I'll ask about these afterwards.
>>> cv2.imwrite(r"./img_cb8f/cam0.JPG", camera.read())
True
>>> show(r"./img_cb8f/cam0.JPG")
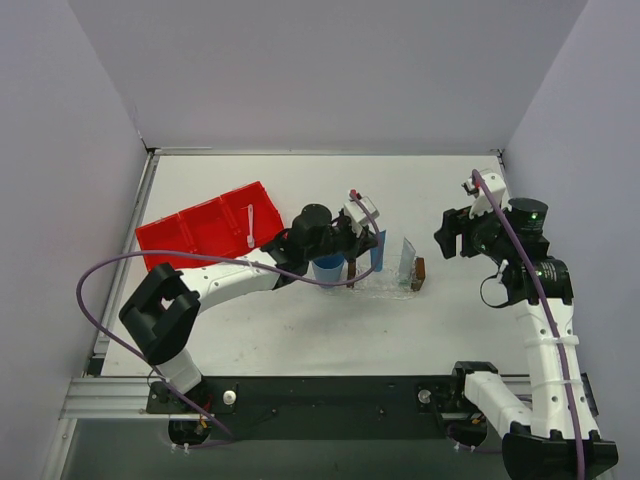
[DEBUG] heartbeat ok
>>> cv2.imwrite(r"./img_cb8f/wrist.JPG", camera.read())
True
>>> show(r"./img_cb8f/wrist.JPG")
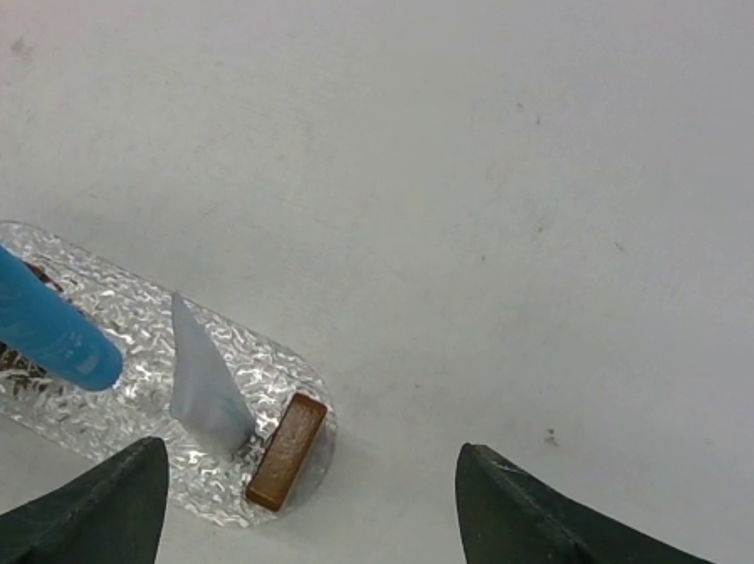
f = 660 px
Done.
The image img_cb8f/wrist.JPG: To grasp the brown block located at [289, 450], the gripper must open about 2.1 centimetres.
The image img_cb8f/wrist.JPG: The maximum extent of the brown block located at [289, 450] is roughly 6.0 centimetres.
